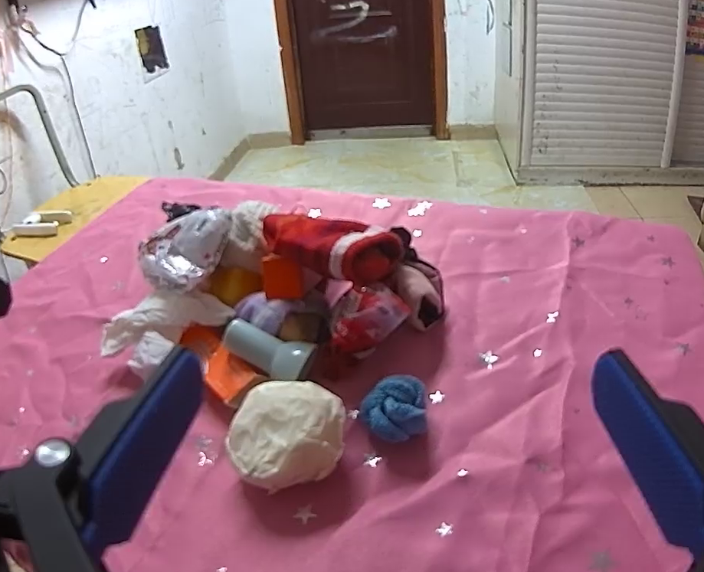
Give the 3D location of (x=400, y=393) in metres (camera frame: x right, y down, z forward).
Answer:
(0.023, 0.052, 0.224)

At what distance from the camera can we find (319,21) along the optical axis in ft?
7.403

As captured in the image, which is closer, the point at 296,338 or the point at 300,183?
the point at 296,338

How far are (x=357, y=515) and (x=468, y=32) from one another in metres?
2.476

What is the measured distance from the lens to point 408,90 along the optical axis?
2426 millimetres

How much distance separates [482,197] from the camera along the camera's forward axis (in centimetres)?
194.8

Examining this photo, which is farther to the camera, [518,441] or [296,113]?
[296,113]

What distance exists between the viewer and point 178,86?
1.868 meters

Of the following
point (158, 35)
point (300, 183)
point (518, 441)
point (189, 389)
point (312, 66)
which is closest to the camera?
point (189, 389)

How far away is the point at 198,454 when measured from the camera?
23.1cm

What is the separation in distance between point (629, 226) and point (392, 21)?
7.519 feet

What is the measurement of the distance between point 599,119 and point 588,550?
6.686ft

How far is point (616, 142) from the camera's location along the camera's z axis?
1802 mm

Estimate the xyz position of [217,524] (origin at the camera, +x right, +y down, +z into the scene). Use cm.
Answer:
(-6.5, 11.5, 19.9)

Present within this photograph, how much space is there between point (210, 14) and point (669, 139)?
2367 millimetres

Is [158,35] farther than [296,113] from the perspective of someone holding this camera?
No

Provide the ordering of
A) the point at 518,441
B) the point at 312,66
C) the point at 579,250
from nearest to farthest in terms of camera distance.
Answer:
the point at 518,441
the point at 579,250
the point at 312,66

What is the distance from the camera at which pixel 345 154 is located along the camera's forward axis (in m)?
2.470

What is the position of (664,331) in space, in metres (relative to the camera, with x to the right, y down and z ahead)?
(0.200, 0.036, 0.256)

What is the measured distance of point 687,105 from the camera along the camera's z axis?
5.415 ft

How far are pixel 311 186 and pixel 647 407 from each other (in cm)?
219.7

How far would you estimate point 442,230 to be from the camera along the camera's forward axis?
0.380 m

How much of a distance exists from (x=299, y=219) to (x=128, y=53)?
1.656 metres
